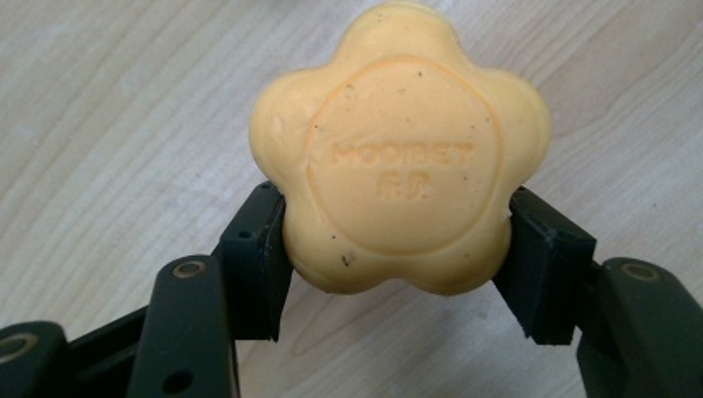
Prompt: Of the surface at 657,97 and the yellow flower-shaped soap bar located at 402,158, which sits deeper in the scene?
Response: I'd go with the surface at 657,97.

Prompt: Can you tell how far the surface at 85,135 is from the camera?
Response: Maybe 5.2 in.

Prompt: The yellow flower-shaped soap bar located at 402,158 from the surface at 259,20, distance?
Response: ~3.6 in

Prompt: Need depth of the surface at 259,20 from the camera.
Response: Estimated at 4.9 in.

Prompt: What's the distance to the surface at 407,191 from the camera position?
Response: The camera is 2.6 in from the surface at 407,191.

